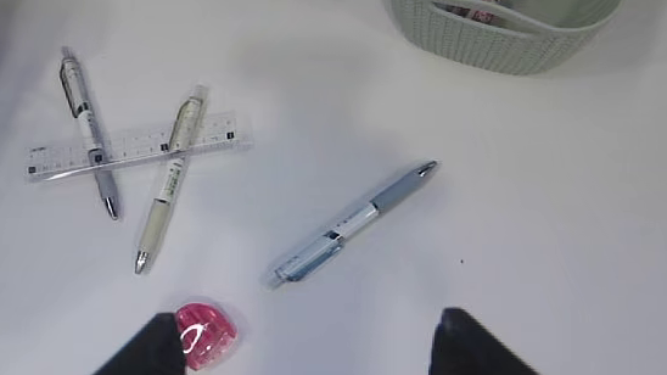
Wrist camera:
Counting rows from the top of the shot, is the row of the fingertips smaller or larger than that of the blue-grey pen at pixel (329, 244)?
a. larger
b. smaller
a. larger
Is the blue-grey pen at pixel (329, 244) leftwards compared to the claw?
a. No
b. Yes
a. No
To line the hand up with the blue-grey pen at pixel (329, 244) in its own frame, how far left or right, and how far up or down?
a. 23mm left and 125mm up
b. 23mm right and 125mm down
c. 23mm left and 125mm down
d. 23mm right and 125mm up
b. 23mm right and 125mm down
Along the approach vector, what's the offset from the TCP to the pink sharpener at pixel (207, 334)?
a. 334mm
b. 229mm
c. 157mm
b. 229mm
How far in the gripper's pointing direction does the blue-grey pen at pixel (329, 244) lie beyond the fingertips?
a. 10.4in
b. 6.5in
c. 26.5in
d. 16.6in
a. 10.4in
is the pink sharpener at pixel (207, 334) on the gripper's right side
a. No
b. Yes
a. No
